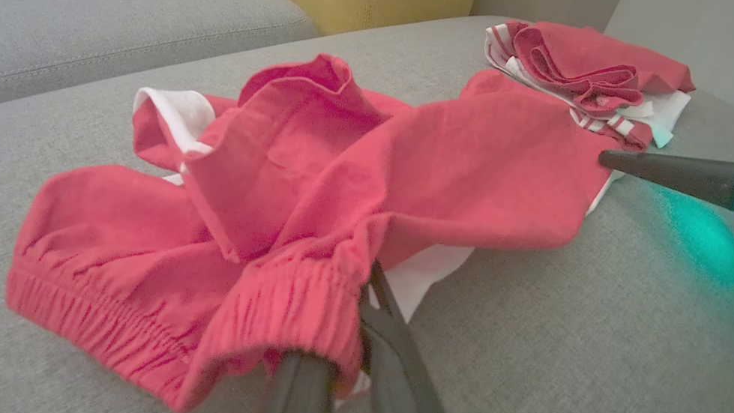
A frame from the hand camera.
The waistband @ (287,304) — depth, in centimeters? 7.4
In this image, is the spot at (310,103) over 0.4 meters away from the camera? no
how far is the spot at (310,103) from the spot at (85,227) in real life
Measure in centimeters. 10.1
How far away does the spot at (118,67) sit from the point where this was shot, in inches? 17.5
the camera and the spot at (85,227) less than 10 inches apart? yes
